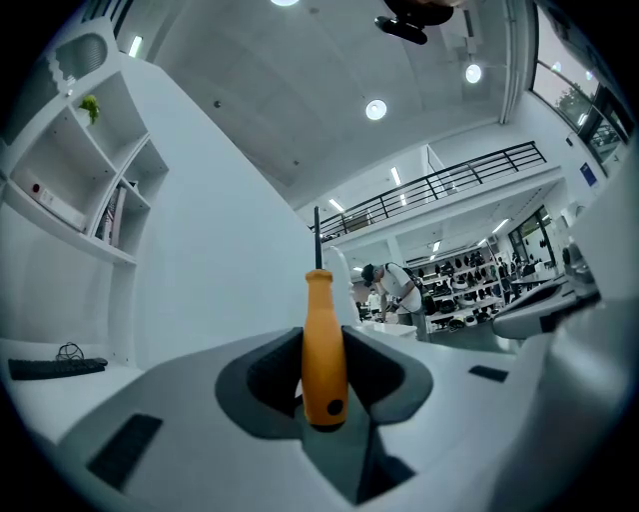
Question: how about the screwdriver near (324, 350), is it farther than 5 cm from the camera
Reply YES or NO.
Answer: YES.

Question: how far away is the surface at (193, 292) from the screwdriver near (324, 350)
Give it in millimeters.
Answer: Approx. 1163 mm.

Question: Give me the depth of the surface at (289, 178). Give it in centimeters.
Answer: Approx. 549 cm.

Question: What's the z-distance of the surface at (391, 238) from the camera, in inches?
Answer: Approx. 143 in.

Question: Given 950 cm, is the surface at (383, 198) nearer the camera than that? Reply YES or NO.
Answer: YES.

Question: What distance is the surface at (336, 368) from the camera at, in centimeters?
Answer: Approx. 7 cm.

